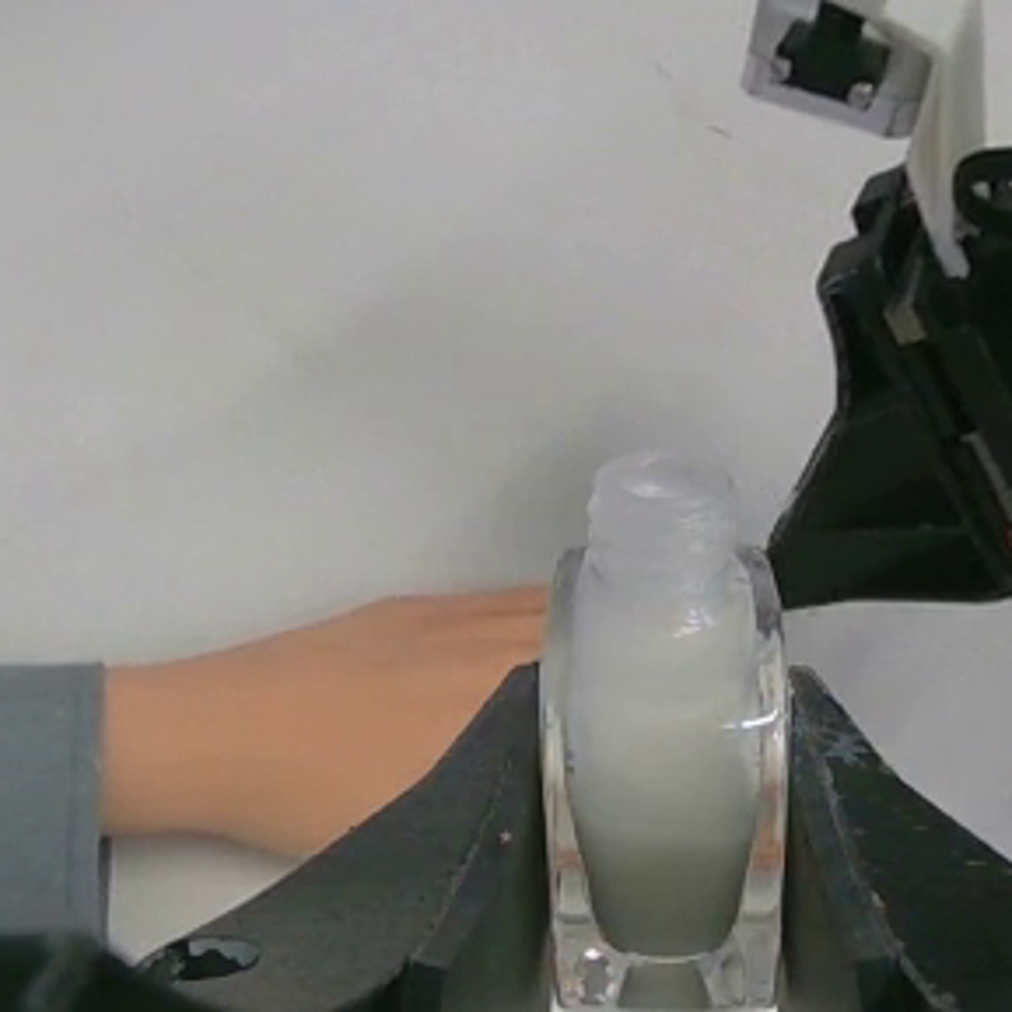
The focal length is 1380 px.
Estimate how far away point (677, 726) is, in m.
0.110
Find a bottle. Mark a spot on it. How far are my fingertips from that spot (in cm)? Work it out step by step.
Where the fingertips would meet: at (667, 698), depth ≈ 14.9 cm
Bottle: at (663, 642), depth ≈ 11.3 cm
Forward = object depth - fingertip depth = 11.3 - 14.9 = -3.6 cm
Right of the fingertips ≈ 0.0 cm
Down from the fingertips ≈ -0.9 cm
Distance = sqrt(forward^2 + right^2 + down^2) = sqrt((-3.6)^2 + 0.0^2 + (-0.9)^2) = 3.7 cm
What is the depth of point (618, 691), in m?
0.112
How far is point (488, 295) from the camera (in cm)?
52.0
